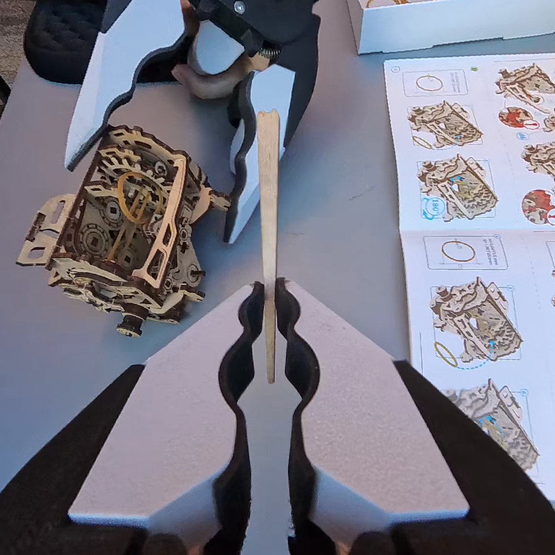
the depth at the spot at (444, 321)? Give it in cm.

23 cm from the camera.

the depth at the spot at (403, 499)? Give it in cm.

6 cm from the camera.

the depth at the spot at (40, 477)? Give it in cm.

7 cm from the camera.

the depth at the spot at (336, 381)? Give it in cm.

9 cm from the camera.

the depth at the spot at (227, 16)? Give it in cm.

23 cm from the camera.

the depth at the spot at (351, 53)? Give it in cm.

34 cm from the camera.

